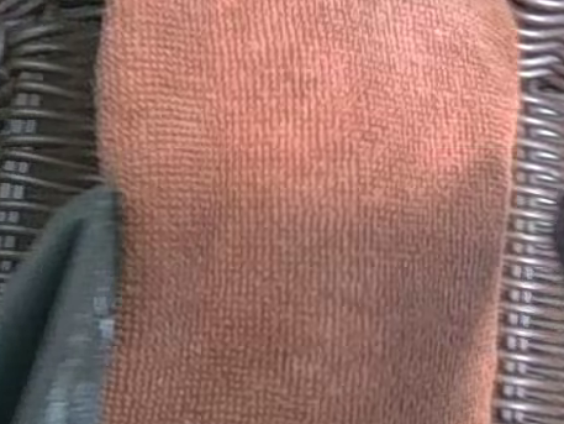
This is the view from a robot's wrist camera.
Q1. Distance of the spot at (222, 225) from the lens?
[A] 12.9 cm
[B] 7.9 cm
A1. [A]

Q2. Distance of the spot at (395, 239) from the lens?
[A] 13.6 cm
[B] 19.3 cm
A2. [A]

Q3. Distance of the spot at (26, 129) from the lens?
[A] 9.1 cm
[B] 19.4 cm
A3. [B]

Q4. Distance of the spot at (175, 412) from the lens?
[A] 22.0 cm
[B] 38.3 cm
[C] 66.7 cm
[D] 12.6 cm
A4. [D]

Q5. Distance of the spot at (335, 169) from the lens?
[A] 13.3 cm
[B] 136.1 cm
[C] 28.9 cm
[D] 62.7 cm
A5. [A]

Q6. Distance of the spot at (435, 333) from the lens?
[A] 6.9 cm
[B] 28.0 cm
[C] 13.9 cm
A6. [C]

